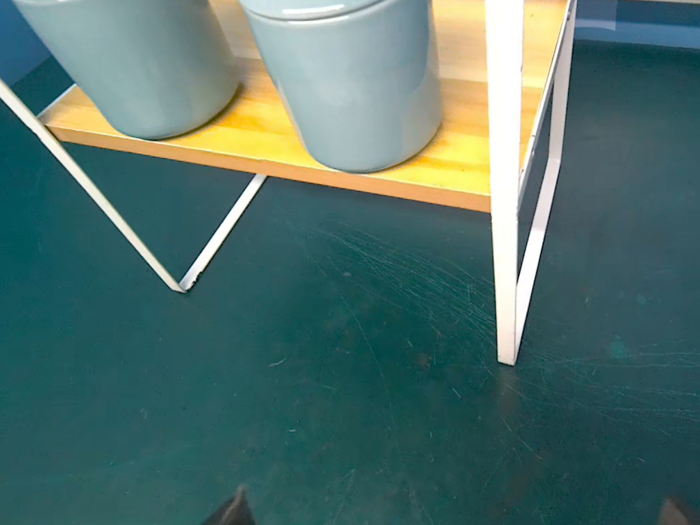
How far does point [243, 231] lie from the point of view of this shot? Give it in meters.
about 0.474 meters
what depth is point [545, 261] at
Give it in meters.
about 0.364 meters
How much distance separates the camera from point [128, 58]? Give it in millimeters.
about 251 millimeters
